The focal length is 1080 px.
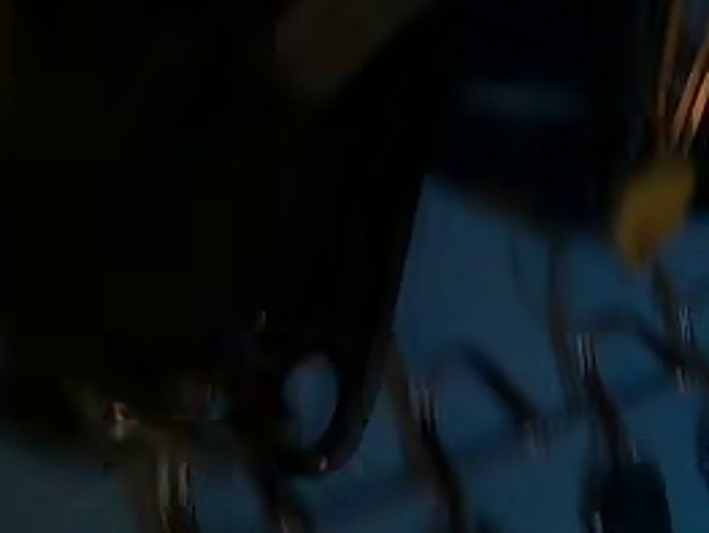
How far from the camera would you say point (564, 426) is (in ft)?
0.56

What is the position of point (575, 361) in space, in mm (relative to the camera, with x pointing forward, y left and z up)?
(176, -37, -16)

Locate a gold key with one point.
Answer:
(661, 196)

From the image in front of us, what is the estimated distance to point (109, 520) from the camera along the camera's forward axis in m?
0.11

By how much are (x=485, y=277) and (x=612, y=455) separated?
4.1 cm

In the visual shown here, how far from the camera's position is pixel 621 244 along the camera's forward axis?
0.16 metres

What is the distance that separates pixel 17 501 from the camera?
107 millimetres

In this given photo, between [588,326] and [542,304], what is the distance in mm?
13

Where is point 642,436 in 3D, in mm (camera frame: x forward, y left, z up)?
(186, -52, -31)

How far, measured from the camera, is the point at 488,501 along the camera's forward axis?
15.4 centimetres

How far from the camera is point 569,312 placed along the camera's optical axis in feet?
0.58

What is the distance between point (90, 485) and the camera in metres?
0.11

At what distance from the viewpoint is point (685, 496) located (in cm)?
19.2
